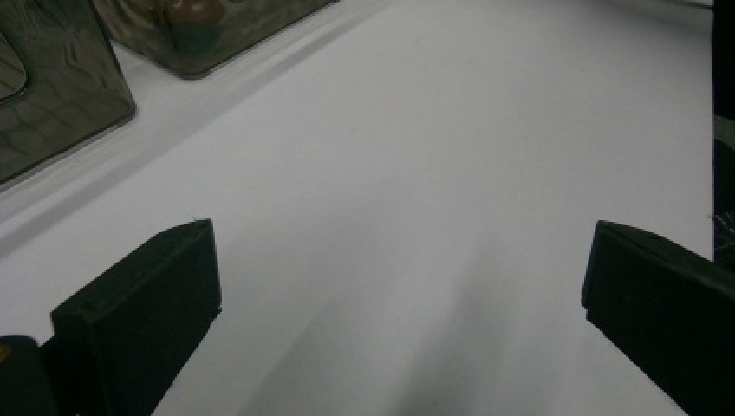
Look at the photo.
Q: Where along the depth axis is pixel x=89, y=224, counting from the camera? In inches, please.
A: Approximately 5.8 in.
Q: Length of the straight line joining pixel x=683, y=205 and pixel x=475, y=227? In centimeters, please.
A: Approximately 11.5 cm.
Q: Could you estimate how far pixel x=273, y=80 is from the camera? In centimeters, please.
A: Approximately 21.8 cm.
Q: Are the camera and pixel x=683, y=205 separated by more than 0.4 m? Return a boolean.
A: False
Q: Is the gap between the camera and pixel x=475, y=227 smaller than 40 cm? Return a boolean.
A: True
